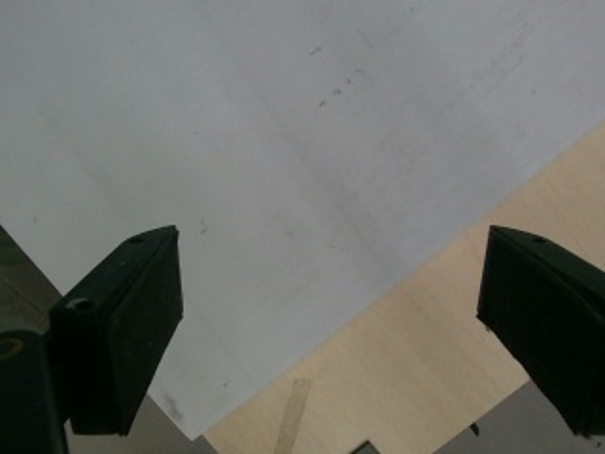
Query: At what distance from the camera does the counter near (443, 331) appear? Use centimeters. No need to be exact. Leave out the unit.
Result: 28
Query: I want to know how far point (227, 142) is from the camera. Use centimeters. No need to be exact. Leave out the unit.
Result: 25
Query: how far between the counter near (443, 331) and point (326, 23)
Use centimeters. No need to be exact. Leave out the unit.
Result: 21
Query: How far into the scene is point (146, 99), counting from the camera? Use centimeters. No need to be exact. Leave out the unit.
Result: 25
Query: Has point (326, 23) got more than 40 centimeters of space between it and the camera? Write 1 for yes and 0 for no.
Result: 0
Query: Less than 19 centimeters from the camera: is that where point (394, 110) is? Write 1 for yes and 0 for no.
Result: 0
Query: how far away is point (0, 31) from the camera in this shot
Use centimeters. No need to be exact. Leave out the unit.
Result: 24
